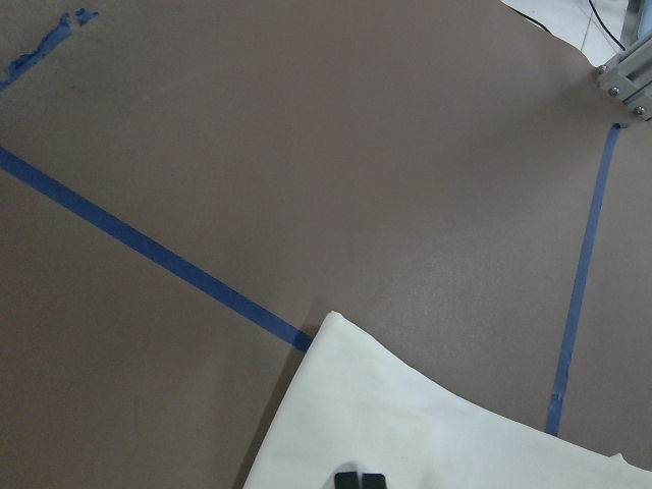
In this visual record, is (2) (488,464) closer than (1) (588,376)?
Yes

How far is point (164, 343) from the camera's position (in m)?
0.246

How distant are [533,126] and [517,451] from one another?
269 mm

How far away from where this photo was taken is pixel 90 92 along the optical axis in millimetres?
286

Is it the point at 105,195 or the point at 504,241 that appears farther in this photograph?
the point at 504,241

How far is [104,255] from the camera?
0.253 m

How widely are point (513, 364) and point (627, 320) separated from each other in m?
0.123

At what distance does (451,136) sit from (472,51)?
4.07 inches

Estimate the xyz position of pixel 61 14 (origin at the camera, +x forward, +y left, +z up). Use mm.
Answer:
(298, 168, 147)

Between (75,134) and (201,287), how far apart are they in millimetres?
115

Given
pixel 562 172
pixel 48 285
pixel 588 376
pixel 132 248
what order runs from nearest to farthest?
pixel 48 285, pixel 132 248, pixel 588 376, pixel 562 172

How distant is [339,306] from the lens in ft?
0.947

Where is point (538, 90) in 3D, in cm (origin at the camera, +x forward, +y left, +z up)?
(43.4, -19.4, 14.4)

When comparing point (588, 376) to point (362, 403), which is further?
point (588, 376)

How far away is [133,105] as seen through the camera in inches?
11.50

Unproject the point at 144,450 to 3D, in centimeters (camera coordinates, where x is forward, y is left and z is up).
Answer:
(22.6, 8.7, -9.7)

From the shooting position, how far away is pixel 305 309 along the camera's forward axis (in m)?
0.280

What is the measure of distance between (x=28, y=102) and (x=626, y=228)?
45.4 centimetres

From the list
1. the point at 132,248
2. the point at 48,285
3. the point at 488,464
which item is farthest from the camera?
the point at 488,464

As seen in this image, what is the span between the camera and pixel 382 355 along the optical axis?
0.926 feet

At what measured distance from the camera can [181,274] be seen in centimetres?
26.3

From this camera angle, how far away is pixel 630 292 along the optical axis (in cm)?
37.9

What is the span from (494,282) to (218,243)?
193mm
